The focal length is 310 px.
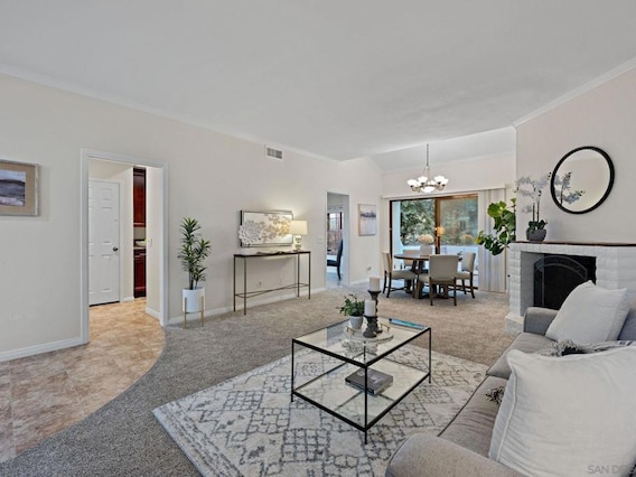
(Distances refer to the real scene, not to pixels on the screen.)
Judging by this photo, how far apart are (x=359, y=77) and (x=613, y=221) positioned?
9.38 ft

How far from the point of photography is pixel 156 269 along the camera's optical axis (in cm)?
438

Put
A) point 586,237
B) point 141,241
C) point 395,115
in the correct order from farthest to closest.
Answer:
point 141,241 > point 395,115 > point 586,237

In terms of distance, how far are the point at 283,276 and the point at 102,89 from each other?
3.67m

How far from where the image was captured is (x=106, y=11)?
2.15m

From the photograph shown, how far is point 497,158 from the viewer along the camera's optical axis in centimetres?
637

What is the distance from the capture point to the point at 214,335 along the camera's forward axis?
369 centimetres

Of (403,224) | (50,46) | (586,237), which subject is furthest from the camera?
(403,224)

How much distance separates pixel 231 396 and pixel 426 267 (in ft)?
19.8

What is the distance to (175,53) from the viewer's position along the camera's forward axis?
2.67m

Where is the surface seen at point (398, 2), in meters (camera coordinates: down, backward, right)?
(-1.57, -2.09, 0.53)

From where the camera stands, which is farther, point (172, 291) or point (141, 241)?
point (141, 241)

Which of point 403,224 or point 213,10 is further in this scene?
point 403,224

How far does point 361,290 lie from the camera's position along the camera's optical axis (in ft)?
21.6

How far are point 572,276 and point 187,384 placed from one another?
4.00 m

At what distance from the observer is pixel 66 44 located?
2528 mm

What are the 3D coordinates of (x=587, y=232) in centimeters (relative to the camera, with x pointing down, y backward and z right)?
(-7, -337, 286)

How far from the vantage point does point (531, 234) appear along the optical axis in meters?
3.72

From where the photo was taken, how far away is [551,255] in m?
3.63

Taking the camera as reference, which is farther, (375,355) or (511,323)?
(511,323)

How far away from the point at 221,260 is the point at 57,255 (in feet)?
6.31

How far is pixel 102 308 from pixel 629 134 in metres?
6.86

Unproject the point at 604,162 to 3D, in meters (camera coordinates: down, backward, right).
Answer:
(-0.75, -3.16, 2.85)
